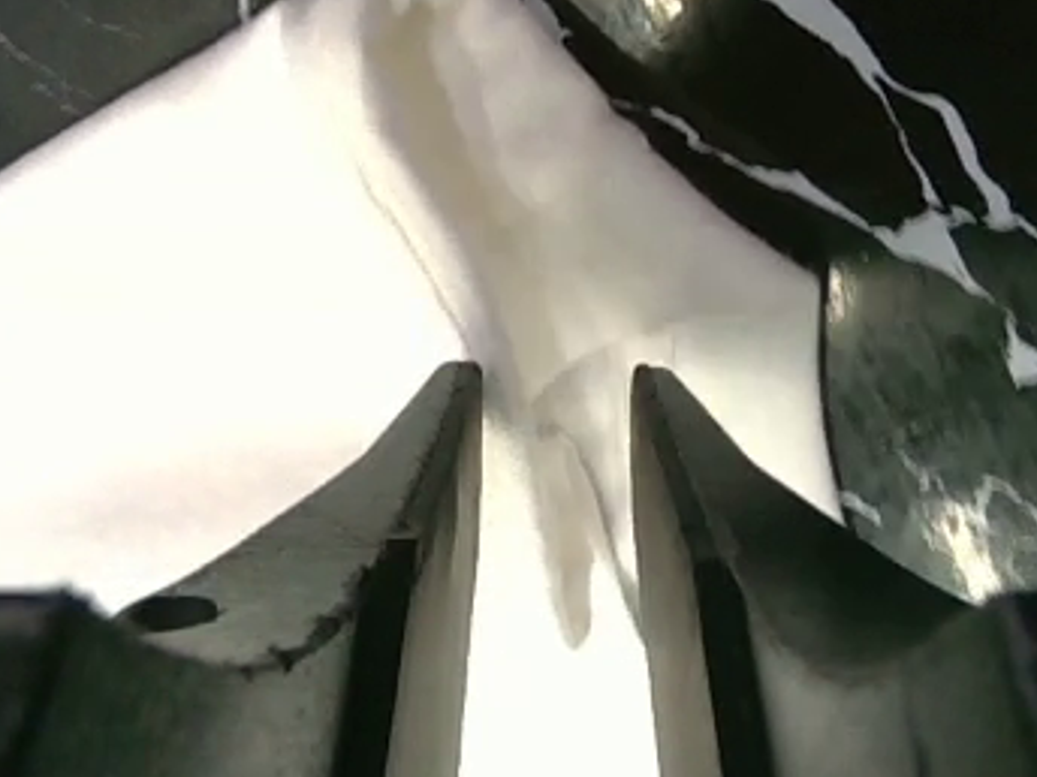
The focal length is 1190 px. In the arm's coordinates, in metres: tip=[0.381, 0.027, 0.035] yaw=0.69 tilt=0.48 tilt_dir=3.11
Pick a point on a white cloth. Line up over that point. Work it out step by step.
White cloth: pixel (122, 353)
Spot straight below the gripper: (587, 335)
Gap right in the picture ≈ -0.084 m
Gap up in the picture ≈ -0.024 m
Picture right, in the arm's axes = (cos(yaw), sin(yaw)) = (cos(0.69), sin(0.69)) = (0.771, 0.637)
Picture up, in the arm's axes = (-sin(yaw), cos(yaw)) = (-0.637, 0.771)
Move = gap right · picture right + gap up · picture up = -0.084 · (0.771, 0.637) + (-0.024) · (-0.637, 0.771) = (-0.049, -0.072) m
Goal = tip + move = (0.381, 0.027) + (-0.049, -0.072) = (0.332, -0.045) m
Length of the move = √((-0.049)² + (-0.072)²) = 0.087 m
Lined up before moving (within 0.02 m)? 0.087 ≥ 0.02, so no
